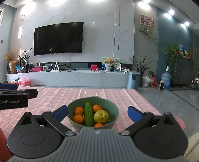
Query: Determine the physical width of the yellow-green pear near <101, 116>.
(A) 6 centimetres
(B) 2 centimetres
(C) 3 centimetres
(D) 1 centimetre
Result: (A) 6 centimetres
Query: How far off is the yellow-green pear near <101, 116> from whoever took this picture?
(A) 63 centimetres
(B) 17 centimetres
(C) 8 centimetres
(D) 32 centimetres
Result: (D) 32 centimetres
